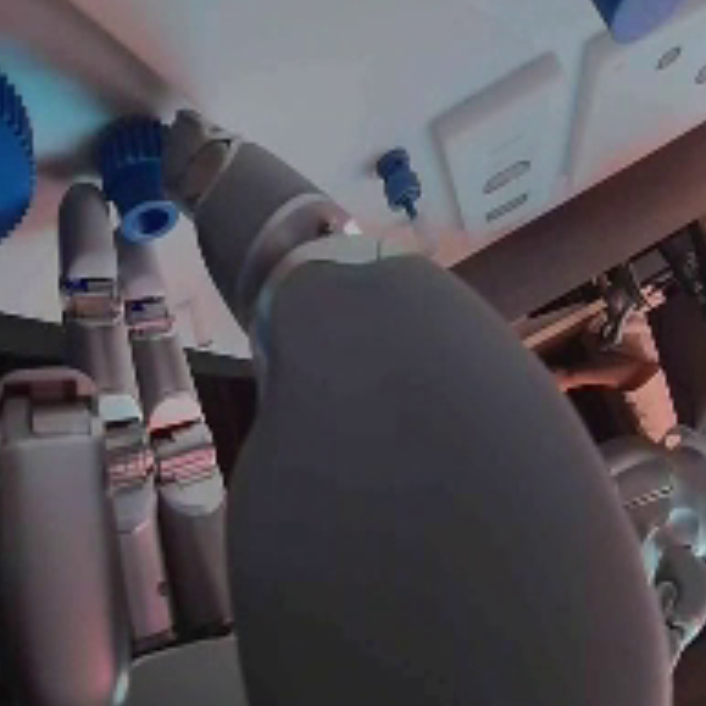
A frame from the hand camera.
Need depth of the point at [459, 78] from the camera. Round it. The point at [459, 78] sits about 15 centimeters away.
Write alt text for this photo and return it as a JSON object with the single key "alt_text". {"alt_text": "A grey robotic hand holds a ridged blue part above a pale surface, with other blue parts and flat slotted plates nearby."}
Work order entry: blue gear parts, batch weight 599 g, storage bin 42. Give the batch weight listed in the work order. 599 g
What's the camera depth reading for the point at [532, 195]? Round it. 25 centimeters.
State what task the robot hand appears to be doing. It appears to be picking up or placing a small blue gear-like part, perhaps as part of an assembly task.
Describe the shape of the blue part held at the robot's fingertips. It is a ridged cylinder with a narrower round end that has a hole in it.
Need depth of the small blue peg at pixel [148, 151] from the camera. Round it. It's roughly 11 centimeters from the lens.
